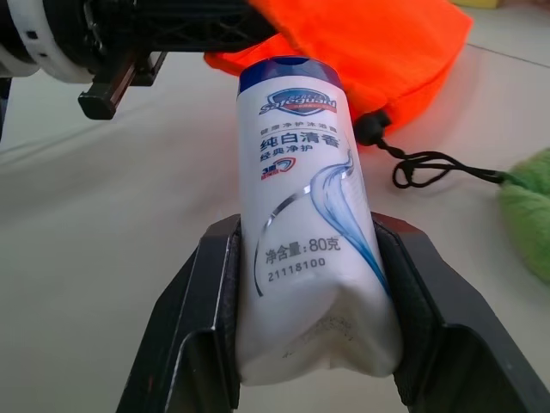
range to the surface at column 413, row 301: 0.061 m
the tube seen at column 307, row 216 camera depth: 0.070 m
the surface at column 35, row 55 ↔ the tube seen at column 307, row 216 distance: 0.149 m
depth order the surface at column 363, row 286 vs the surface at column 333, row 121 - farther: the surface at column 333, row 121
